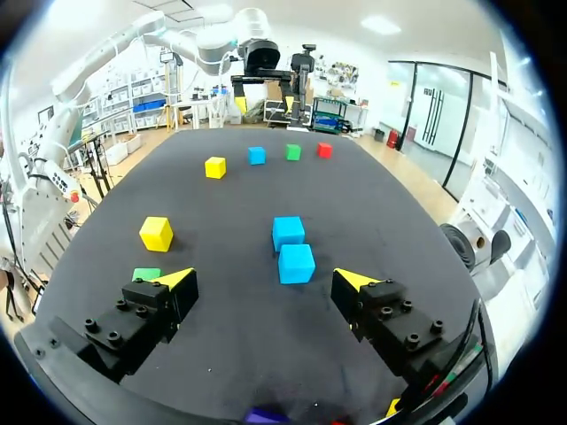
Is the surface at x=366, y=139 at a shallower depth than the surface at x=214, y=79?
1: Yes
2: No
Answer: 2: No
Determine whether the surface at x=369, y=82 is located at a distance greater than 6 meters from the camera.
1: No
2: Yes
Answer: 1: No
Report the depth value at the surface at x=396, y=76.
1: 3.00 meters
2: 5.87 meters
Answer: 1: 3.00 meters
